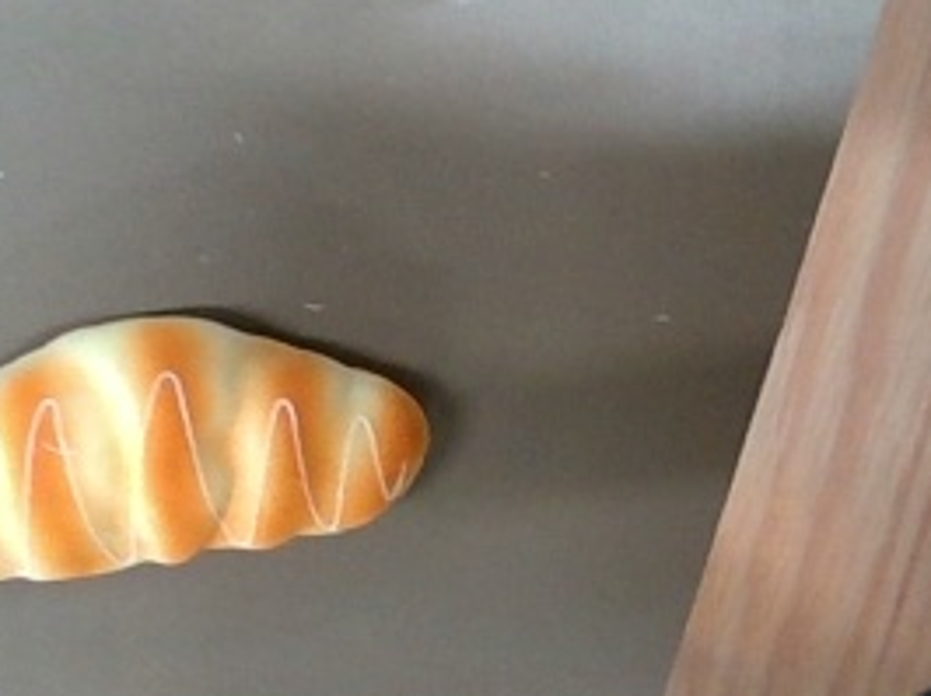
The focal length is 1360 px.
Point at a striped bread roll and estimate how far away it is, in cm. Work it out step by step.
Location: (148, 449)
Endpoints: (124, 321), (159, 563)
Size in the image = √((159 − 124)² + (563 − 321)²) = 245 px
True size ≈ 5.9 cm
Depth = focal length × true size ÷ size in the image = 1360 × 5.9 ÷ 245 = 32.8 cm
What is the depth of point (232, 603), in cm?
37.4
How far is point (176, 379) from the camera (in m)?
0.316
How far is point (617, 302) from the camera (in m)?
0.371
